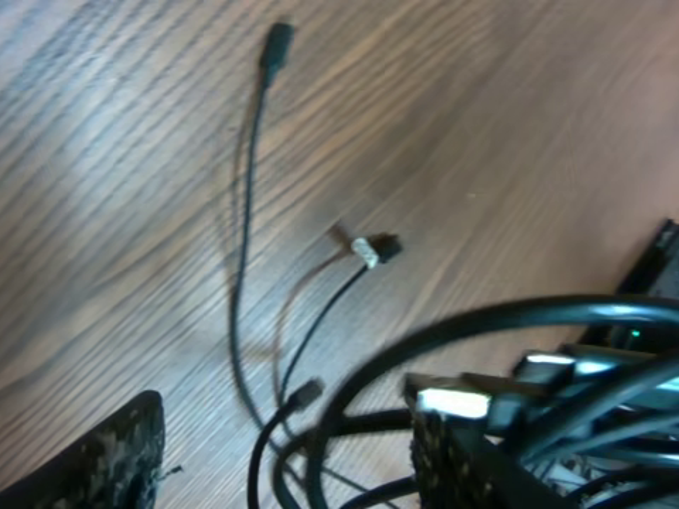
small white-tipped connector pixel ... 368,252
